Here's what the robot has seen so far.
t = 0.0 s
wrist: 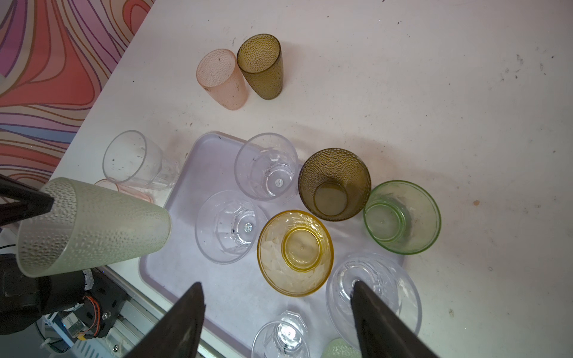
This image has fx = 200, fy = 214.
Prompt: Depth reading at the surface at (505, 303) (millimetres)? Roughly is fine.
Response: 236 mm

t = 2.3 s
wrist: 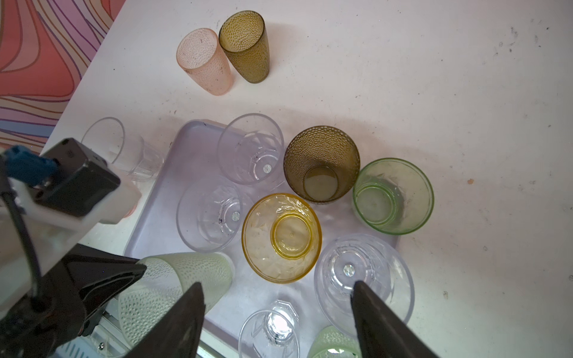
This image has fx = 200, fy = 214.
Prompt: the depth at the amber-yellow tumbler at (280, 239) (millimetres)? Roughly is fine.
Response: 288 mm

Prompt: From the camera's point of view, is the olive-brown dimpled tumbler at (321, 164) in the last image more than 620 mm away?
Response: no

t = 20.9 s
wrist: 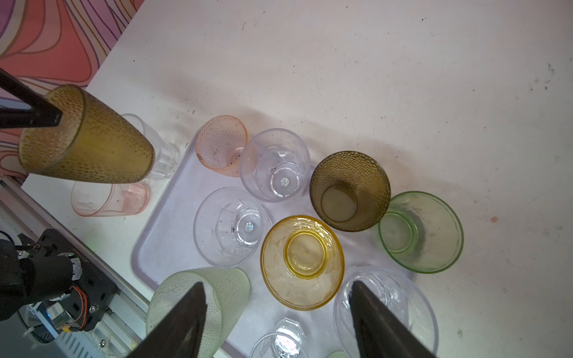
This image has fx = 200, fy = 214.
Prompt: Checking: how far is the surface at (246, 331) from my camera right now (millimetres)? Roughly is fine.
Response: 276 mm

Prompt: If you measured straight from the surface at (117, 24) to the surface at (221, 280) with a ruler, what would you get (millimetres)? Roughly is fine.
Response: 672 mm

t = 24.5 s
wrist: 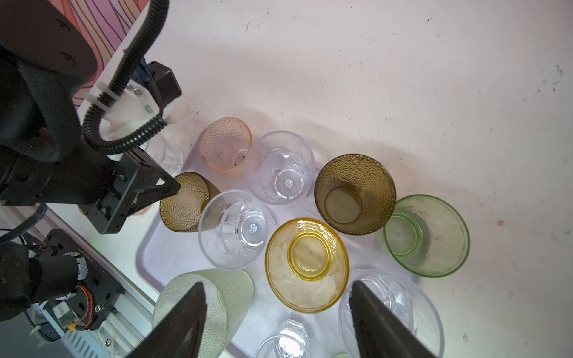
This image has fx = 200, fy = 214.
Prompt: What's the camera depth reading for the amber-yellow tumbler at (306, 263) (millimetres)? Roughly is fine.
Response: 278 mm

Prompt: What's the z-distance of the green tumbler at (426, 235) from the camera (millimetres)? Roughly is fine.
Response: 248 mm

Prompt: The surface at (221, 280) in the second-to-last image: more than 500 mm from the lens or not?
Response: no

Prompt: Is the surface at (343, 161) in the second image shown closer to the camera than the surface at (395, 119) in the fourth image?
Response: yes

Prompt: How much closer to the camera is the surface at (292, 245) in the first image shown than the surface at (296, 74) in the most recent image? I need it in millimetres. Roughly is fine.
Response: 67 mm

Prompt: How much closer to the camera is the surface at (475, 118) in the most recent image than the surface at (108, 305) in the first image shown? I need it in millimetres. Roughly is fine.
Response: 55 mm

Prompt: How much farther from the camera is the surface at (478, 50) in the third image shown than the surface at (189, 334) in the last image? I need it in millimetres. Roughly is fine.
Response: 232 mm

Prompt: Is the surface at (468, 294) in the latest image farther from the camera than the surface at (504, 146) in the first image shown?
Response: no

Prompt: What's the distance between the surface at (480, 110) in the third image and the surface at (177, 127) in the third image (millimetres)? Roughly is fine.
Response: 493 mm

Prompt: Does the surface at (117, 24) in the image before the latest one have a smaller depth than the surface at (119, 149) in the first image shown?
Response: no

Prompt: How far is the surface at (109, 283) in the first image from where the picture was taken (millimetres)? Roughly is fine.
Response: 351 mm

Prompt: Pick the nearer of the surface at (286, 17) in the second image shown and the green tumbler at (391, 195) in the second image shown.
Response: the green tumbler at (391, 195) in the second image shown

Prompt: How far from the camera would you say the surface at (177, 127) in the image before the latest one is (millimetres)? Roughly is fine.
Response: 388 mm

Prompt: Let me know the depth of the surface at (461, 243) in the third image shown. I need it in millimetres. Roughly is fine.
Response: 186 mm

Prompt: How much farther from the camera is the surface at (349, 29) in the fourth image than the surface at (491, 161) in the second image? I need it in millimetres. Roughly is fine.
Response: 106 mm

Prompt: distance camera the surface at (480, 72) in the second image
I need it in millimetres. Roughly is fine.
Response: 287 mm

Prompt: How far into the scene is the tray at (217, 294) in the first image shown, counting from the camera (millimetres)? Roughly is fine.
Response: 314 mm

